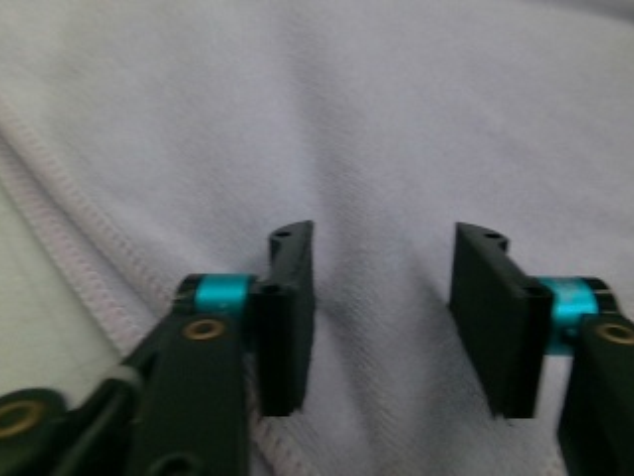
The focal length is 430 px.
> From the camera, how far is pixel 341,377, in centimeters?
9.0 cm
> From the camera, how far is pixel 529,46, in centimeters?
20.5 cm
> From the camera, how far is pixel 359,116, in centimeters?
15.3 cm
